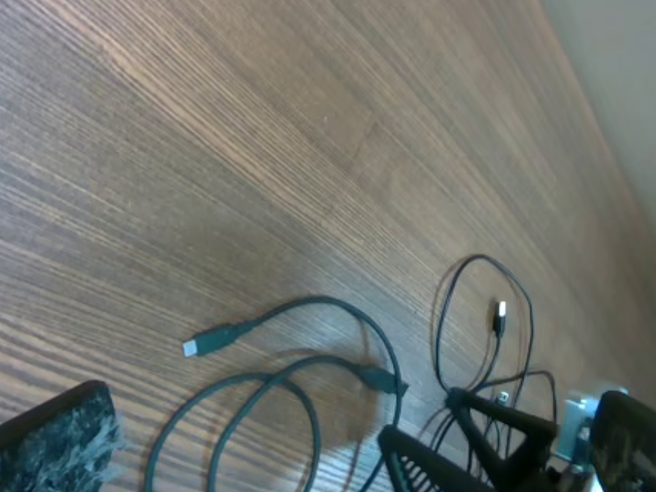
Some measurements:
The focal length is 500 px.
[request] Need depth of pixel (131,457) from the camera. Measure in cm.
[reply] 26.2
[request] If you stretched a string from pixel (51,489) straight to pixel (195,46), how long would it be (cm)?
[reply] 24.2
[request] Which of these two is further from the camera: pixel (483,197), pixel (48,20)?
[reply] pixel (483,197)
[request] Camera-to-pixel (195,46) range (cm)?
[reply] 27.3
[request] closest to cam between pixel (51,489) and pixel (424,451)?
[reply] pixel (51,489)
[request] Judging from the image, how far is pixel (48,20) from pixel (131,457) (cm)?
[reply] 21.3
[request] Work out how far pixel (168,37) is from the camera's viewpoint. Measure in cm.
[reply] 26.4
